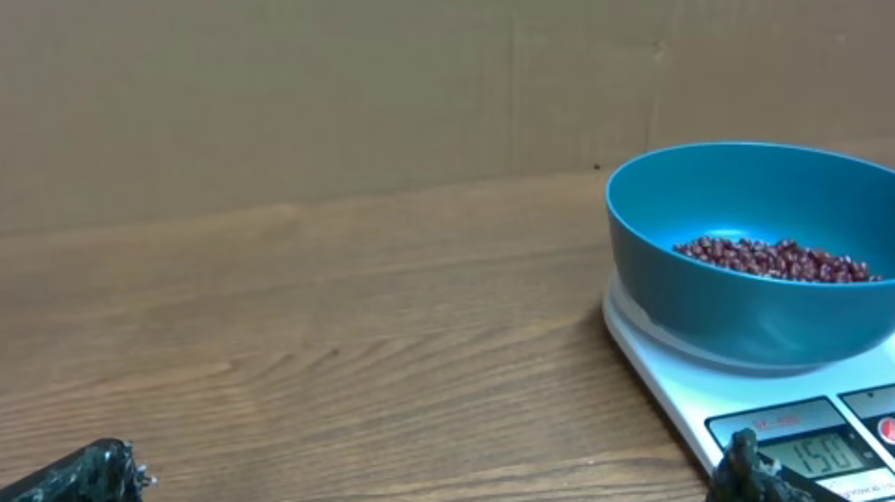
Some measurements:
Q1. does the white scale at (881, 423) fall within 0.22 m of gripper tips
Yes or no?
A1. No

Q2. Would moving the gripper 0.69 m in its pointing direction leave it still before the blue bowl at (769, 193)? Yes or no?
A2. No

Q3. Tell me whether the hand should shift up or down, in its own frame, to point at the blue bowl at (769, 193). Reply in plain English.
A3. For pointing at the blue bowl at (769, 193), the required vertical shift in the gripper frame is down.

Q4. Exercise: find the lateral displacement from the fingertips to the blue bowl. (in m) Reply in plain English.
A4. Approximately 0.222 m right.

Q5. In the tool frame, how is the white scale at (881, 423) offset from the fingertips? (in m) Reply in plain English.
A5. Go 0.216 m right, 0.124 m down and 0.153 m forward.

